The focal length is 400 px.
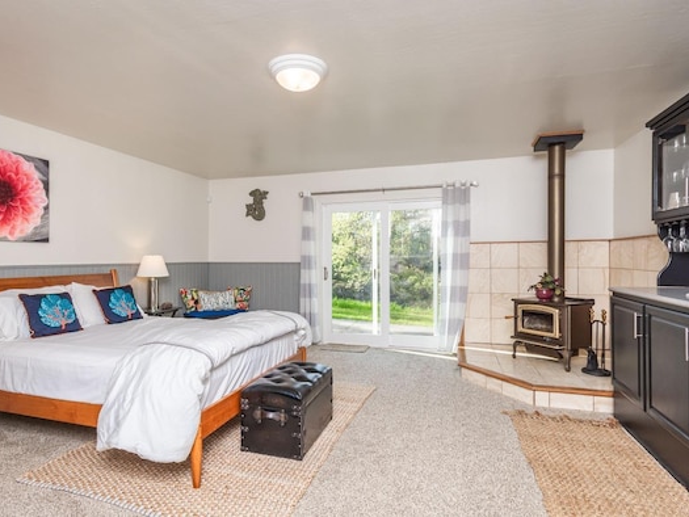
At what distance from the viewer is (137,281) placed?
455cm

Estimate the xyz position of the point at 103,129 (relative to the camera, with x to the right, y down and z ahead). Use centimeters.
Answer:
(-219, -117, 355)

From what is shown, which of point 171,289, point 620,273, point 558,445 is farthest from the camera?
point 171,289

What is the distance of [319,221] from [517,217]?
2512mm

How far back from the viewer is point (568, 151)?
4.59 meters

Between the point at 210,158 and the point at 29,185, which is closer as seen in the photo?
the point at 29,185

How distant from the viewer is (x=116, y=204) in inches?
169

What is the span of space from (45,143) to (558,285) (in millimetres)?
4928

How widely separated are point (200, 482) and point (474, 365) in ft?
9.02

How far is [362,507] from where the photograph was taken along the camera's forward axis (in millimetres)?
1937

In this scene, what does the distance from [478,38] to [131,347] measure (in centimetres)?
274

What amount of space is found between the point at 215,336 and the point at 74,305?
5.55 ft

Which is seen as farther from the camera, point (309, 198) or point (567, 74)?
point (309, 198)

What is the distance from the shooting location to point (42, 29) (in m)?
1.98

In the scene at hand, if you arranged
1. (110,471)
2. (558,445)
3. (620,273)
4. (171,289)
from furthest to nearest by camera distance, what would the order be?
(171,289)
(620,273)
(558,445)
(110,471)

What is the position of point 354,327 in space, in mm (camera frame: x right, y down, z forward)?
(137, 949, 5507)

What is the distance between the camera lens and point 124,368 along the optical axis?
2.17m

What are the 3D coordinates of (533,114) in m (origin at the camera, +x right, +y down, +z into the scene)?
(1.58, -1.20, 3.40)

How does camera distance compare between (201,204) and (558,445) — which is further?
(201,204)

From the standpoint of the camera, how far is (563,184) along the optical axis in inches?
162

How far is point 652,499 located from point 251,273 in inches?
191

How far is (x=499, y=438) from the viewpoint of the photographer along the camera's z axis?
2.69m

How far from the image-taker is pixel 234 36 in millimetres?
2097
